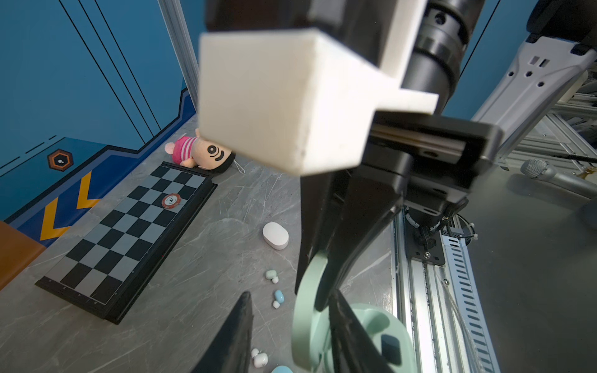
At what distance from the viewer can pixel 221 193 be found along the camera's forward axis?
0.54 meters

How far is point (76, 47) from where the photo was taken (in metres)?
0.46

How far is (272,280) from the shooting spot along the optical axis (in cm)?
39.6

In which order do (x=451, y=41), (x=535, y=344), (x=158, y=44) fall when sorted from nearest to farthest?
1. (x=451, y=41)
2. (x=535, y=344)
3. (x=158, y=44)

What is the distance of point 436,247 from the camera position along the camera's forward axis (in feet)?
1.43

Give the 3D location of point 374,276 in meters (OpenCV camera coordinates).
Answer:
(0.163, 0.170, 0.407)

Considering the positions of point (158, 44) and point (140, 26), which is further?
point (158, 44)

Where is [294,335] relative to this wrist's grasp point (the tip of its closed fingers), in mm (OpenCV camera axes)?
(3, 24, 16)

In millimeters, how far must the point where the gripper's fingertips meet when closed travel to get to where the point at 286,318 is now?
315

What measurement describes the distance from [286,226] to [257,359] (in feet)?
0.75

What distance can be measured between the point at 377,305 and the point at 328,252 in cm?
34.4

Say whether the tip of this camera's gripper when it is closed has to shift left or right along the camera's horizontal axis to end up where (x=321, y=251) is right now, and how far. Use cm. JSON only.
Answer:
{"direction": "right", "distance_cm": 1.8}

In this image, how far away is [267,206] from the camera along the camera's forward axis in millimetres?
515

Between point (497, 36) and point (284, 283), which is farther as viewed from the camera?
point (497, 36)

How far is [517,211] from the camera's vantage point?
502mm

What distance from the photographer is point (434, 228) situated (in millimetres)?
456

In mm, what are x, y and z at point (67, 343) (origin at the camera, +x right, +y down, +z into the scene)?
(-364, 245, 340)

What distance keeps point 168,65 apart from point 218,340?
830 mm

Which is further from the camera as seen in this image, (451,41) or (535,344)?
(535,344)

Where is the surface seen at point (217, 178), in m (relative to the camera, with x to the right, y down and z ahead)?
(-0.204, -0.010, 0.579)

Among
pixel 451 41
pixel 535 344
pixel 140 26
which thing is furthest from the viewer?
pixel 140 26

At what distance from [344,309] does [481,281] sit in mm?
487

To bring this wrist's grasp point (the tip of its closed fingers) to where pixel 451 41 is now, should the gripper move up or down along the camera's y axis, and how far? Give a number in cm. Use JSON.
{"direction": "up", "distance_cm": 11.9}

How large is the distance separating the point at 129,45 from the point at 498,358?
99.2 centimetres

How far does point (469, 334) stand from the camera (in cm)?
34.5

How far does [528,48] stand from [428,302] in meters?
0.39

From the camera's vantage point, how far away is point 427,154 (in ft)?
0.30
